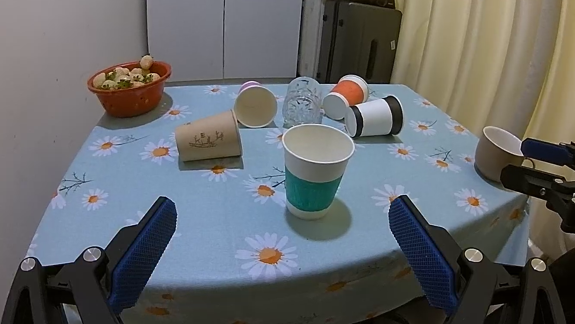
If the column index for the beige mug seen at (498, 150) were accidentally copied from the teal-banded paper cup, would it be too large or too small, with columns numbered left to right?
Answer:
too small
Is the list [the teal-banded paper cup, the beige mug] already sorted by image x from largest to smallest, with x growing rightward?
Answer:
no
